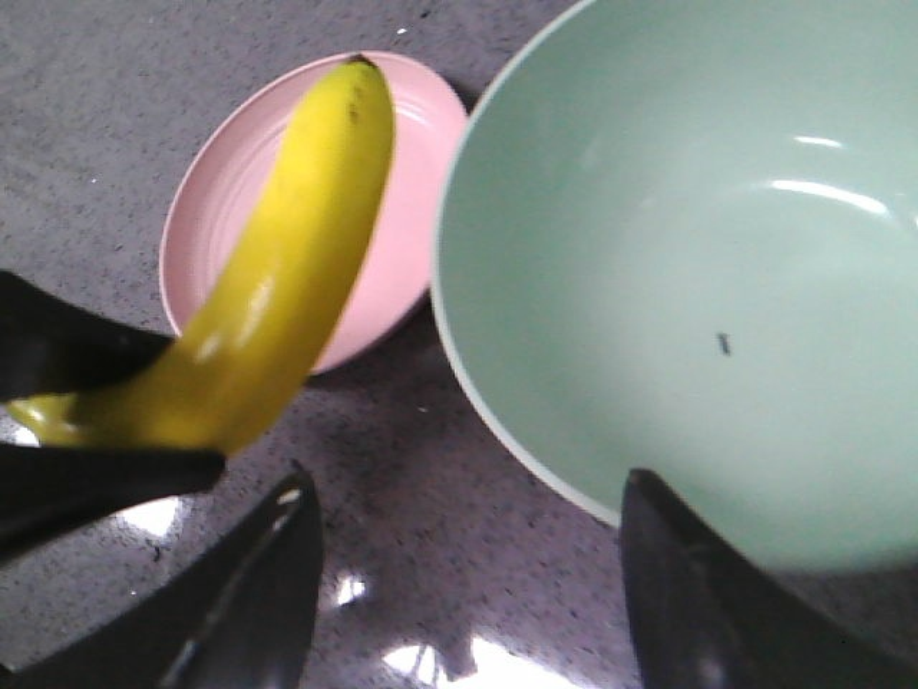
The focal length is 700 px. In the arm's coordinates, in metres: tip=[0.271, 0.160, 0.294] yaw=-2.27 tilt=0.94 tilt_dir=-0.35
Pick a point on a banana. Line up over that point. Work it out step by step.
Banana: pixel (286, 272)
Spot straight below the gripper: (670, 617)
Offset right in the image ≈ -0.077 m
Offset up in the image ≈ 0.095 m
Image right, in the arm's axes = (cos(yaw), sin(yaw)) = (cos(-2.27), sin(-2.27)) = (-0.644, -0.765)
Image up, in the arm's axes = (-sin(yaw), cos(yaw)) = (0.765, -0.644)
Move = offset right * image right + offset up * image up = -0.077 * (-0.644, -0.765) + 0.095 * (0.765, -0.644) = (0.122, -0.002) m
Goal = tip + move = (0.271, 0.160) + (0.122, -0.002) = (0.393, 0.158) m
Length of the move = sqrt(0.122^2 + (-0.002)^2) = 0.122 m
Lined up before the move (within 0.02 m)? 0.122 >= 0.02, so no
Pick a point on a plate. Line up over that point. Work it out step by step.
Plate: pixel (415, 145)
Spot straight below the gripper: (670, 617)
Offset right in the image ≈ -0.092 m
Offset up in the image ≈ 0.245 m
Image right, in the arm's axes = (cos(yaw), sin(yaw)) = (cos(-2.27), sin(-2.27)) = (-0.644, -0.765)
Image up, in the arm's axes = (-sin(yaw), cos(yaw)) = (0.765, -0.644)
Move = offset right * image right + offset up * image up = -0.092 * (-0.644, -0.765) + 0.245 * (0.765, -0.644) = (0.247, -0.087) m
Goal = tip + move = (0.271, 0.160) + (0.247, -0.087) = (0.518, 0.073) m
Length of the move = sqrt(0.247^2 + (-0.087)^2) = 0.262 m
Lined up before the move (within 0.02 m)? 0.262 >= 0.02, so no
